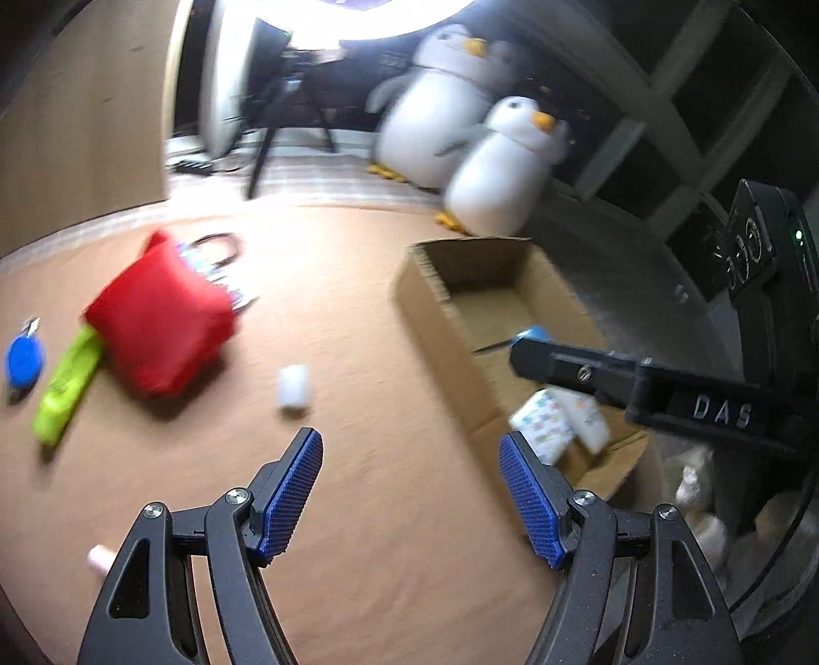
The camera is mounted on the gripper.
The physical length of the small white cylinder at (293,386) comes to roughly 3.4 centimeters.
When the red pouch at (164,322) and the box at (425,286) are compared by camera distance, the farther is the box.
